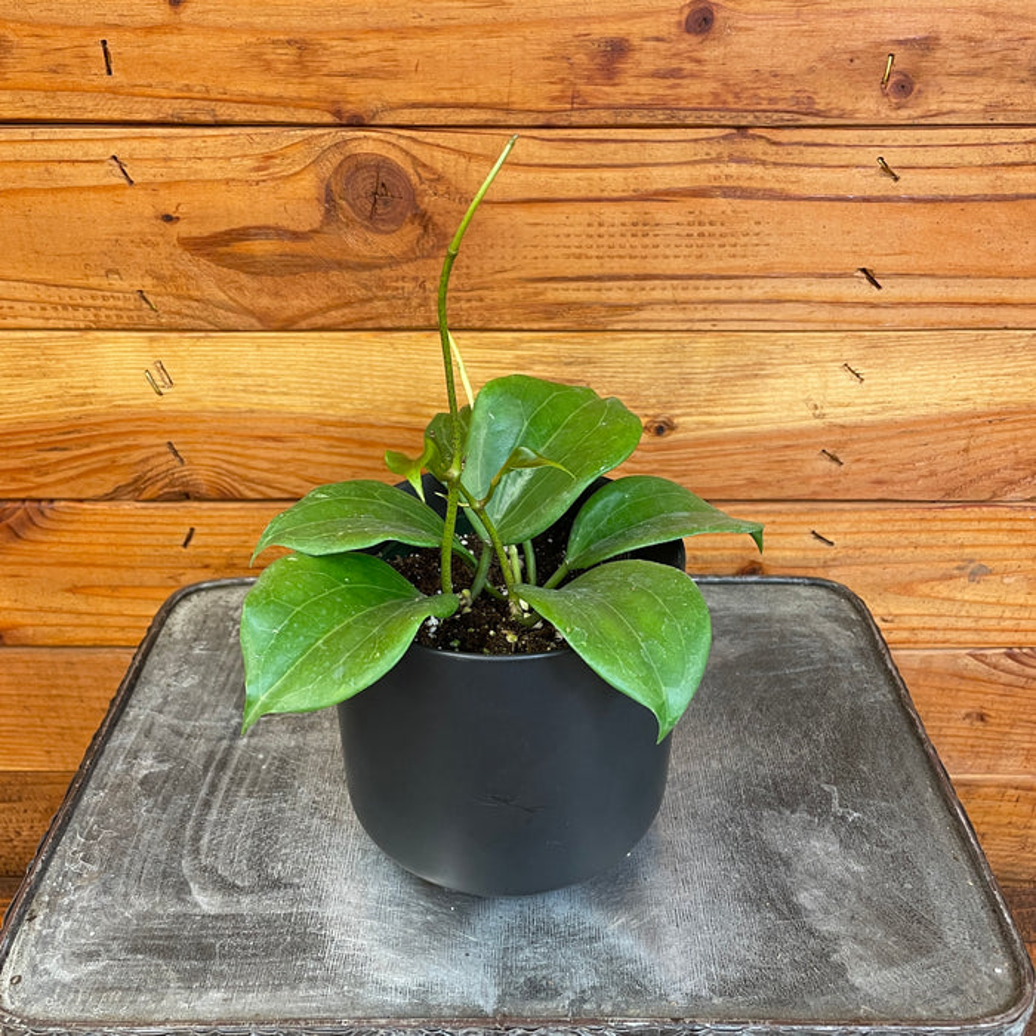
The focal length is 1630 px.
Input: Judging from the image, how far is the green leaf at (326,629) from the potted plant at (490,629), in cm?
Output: Somewhere around 8.0 cm.
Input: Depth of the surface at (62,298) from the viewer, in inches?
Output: Its depth is about 35.4 in.
